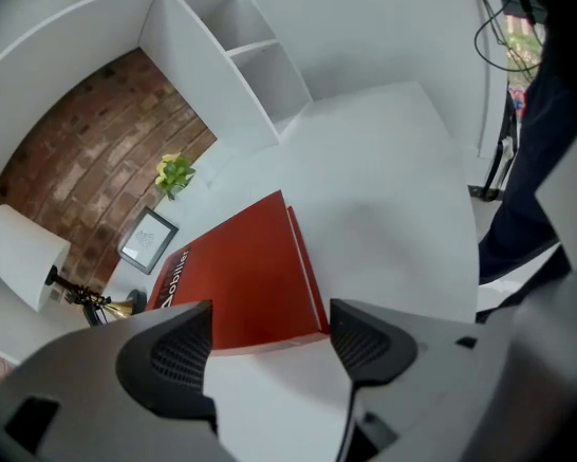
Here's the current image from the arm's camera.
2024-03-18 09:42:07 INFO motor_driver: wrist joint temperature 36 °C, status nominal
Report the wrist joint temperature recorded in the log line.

The wrist joint temperature was 36 °C.

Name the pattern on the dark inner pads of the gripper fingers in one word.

Ridged

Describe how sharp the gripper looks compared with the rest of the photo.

The gripper in the foreground looks blurrier than the objects on the white surface behind it.

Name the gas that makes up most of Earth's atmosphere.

Nitrogen

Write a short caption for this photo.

Gripper reaching toward a red book

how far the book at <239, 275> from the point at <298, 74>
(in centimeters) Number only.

64.2

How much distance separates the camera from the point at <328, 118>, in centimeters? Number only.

36.5

